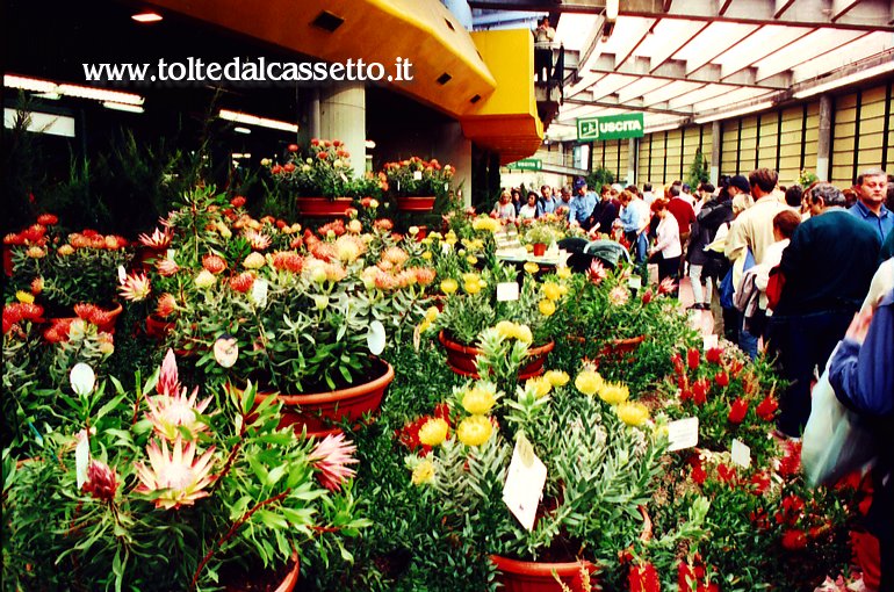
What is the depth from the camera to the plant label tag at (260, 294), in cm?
170.9
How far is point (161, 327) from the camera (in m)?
2.312
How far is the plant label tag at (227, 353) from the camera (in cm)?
157.7
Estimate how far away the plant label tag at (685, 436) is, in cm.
166.0
